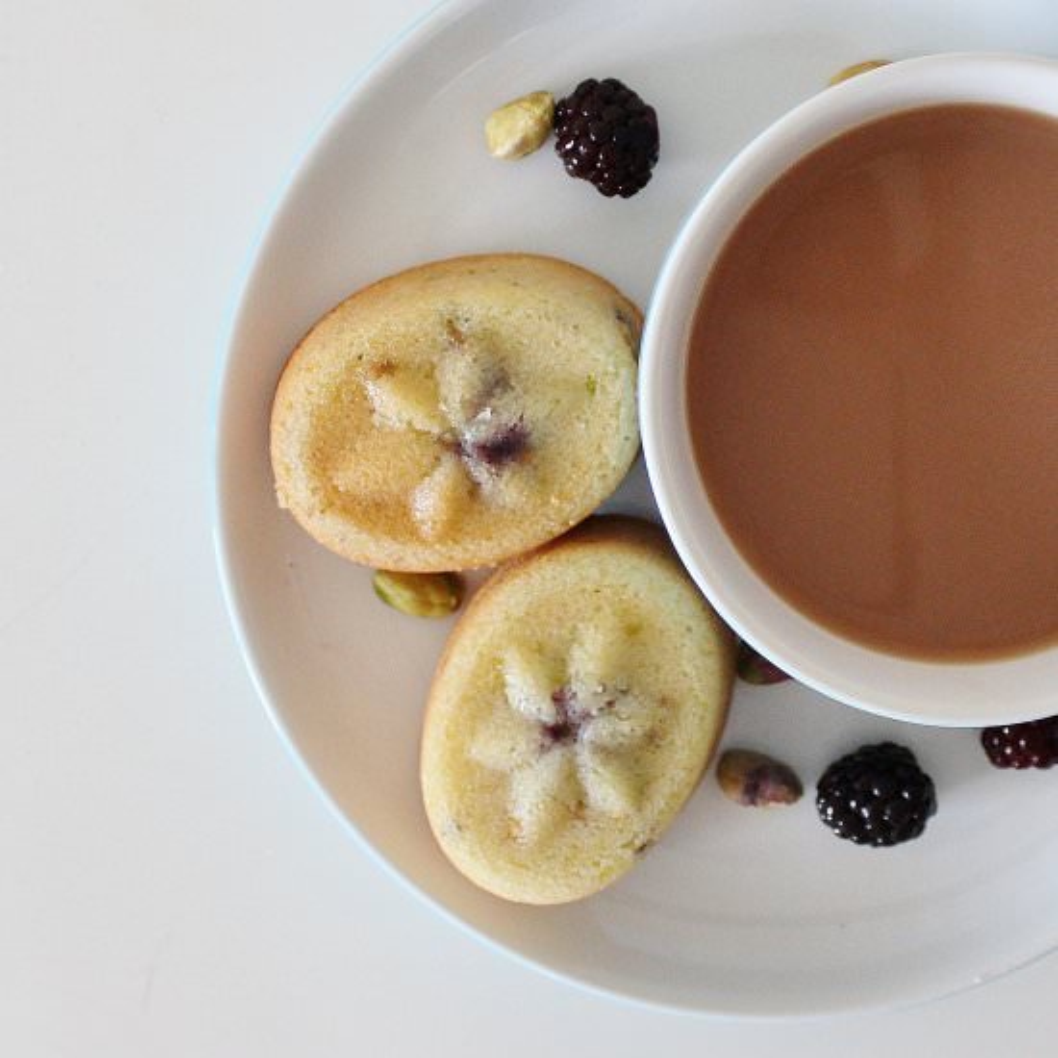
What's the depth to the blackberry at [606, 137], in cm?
It's roughly 35 centimeters from the lens.
